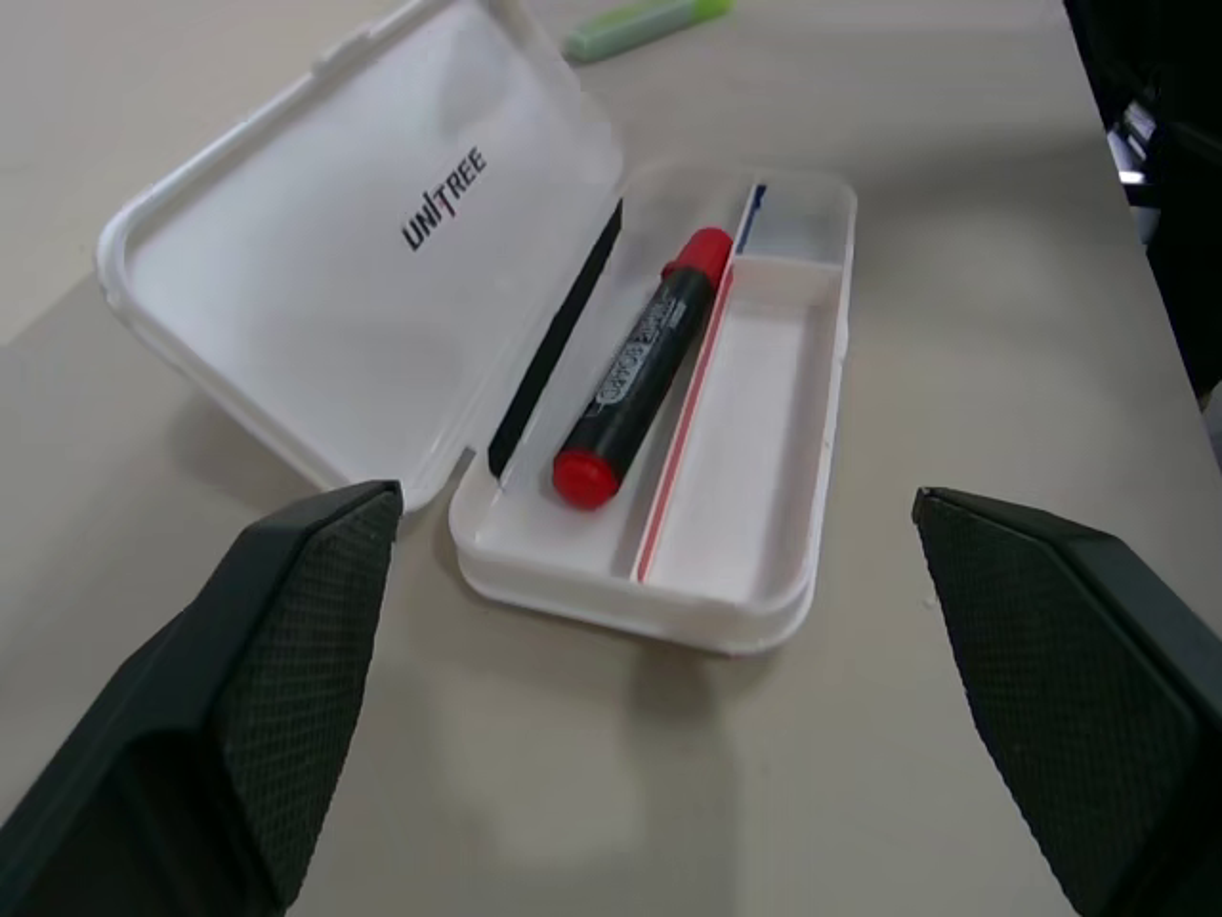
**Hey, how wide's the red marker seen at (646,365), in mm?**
To fit around the red marker seen at (646,365), the fingers should spread 18 mm.

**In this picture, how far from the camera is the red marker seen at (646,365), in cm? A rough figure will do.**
The red marker seen at (646,365) sits 22 cm from the camera.

